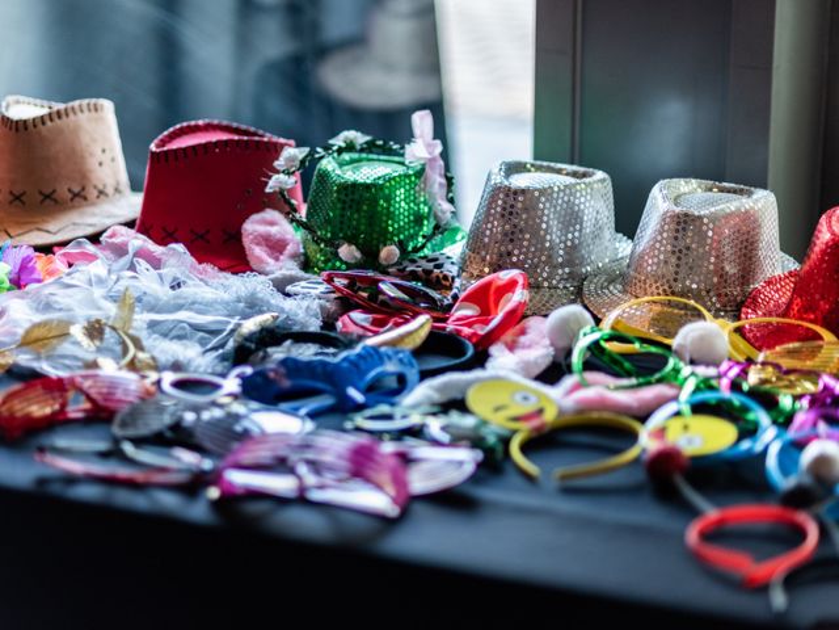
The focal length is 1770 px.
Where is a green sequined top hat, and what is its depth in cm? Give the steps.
Pixel: (372, 200)
Edge pixels: (268, 189), (451, 194)
Size in pixels = √((451 - 268)² + (194 - 189)²) = 183 px
Real size ≈ 21.8 cm
Distance = focal length × real size / size in pixels = 1770 × 21.8 / 183 = 210.9 cm
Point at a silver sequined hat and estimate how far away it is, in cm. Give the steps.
Pixel: (696, 250)
Edge pixels: (584, 289), (775, 221)
Size in pixels = √((775 - 584)² + (289 - 221)²) = 203 px
Real size ≈ 22.1 cm
Distance = focal length × real size / size in pixels = 1770 × 22.1 / 203 = 192.7 cm
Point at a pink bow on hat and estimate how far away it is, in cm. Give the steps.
Pixel: (431, 164)
Edge pixels: (417, 112), (445, 223)
Size in pixels = √((445 - 417)² + (223 - 112)²) = 114 px
Real size ≈ 13.8 cm
Distance = focal length × real size / size in pixels = 1770 × 13.8 / 114 = 214.3 cm
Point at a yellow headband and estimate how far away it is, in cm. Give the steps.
Pixel: (573, 423)
Edge pixels: (510, 454), (640, 436)
Size in pixels = √((640 - 510)² + (454 - 436)²) = 131 px
Real size ≈ 12.4 cm
Distance = focal length × real size / size in pixels = 1770 × 12.4 / 131 = 167.5 cm
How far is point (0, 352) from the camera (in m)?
1.869
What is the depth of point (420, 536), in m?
1.556
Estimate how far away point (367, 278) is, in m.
2.010
